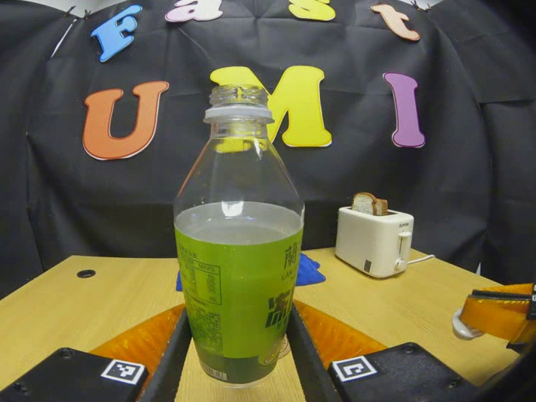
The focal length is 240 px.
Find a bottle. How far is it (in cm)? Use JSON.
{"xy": [237, 204], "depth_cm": 8.8}
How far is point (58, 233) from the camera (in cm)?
61.0
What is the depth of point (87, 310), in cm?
32.6
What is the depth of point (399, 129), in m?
0.588
